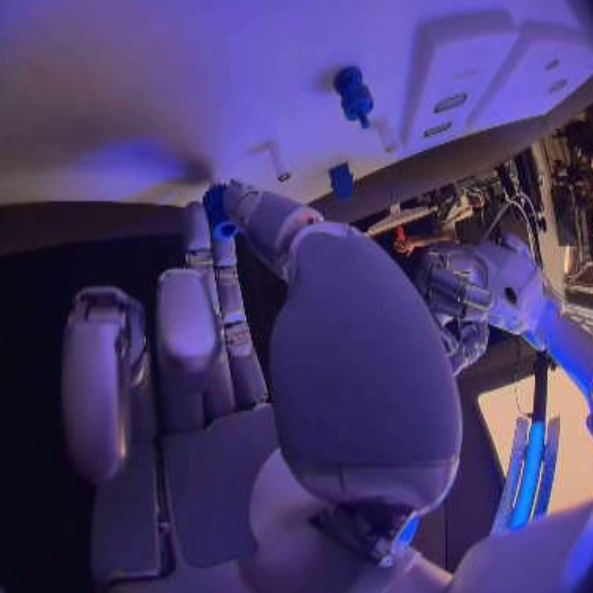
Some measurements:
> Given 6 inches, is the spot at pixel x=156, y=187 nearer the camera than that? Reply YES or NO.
YES
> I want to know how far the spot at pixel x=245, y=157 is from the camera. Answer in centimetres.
11.1
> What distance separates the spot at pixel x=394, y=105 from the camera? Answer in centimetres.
10.2
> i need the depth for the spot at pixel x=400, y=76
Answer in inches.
3.0
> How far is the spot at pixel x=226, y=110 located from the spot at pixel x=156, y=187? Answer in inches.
2.3
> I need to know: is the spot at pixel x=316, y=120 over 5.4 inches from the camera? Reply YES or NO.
NO
